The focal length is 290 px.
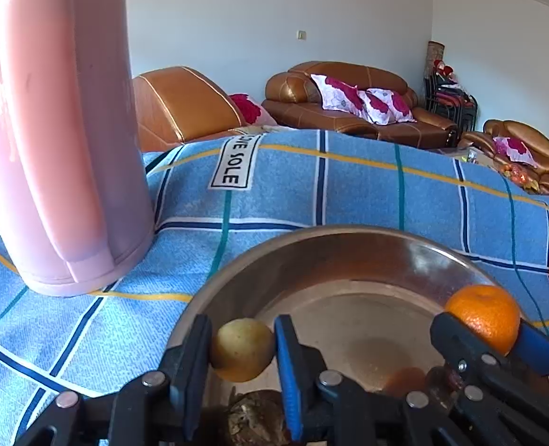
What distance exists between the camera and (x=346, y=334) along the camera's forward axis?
0.544 ft

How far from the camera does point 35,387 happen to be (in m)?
0.102

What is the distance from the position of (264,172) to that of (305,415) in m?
0.207

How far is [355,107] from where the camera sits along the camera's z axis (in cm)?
212.6

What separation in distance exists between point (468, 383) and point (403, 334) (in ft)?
0.285

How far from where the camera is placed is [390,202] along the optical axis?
248mm

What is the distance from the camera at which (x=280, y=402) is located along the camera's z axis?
108mm

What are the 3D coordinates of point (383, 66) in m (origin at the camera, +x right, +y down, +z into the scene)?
(1.372, -1.925, 2.993)

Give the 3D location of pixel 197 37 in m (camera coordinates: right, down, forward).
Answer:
(-0.548, -1.471, 1.865)

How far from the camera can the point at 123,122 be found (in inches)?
6.45

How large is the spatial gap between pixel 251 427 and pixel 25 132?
14.3cm

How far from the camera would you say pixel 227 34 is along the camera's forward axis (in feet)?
6.492

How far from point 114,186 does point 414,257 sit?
21.0 cm

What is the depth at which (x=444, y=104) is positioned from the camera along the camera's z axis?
3072 mm

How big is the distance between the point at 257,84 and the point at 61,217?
2559 millimetres

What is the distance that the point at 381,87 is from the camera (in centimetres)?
269.2

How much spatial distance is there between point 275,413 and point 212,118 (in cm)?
103.6

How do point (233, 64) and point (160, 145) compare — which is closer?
point (160, 145)

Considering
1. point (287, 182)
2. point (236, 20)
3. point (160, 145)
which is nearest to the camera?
point (287, 182)

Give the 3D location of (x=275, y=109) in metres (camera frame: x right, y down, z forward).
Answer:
(0.022, -0.935, 2.267)

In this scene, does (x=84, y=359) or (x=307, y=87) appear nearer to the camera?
(x=84, y=359)

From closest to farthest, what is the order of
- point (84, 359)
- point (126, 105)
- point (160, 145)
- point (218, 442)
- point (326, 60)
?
point (218, 442)
point (84, 359)
point (126, 105)
point (160, 145)
point (326, 60)

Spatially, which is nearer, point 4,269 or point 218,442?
point 218,442
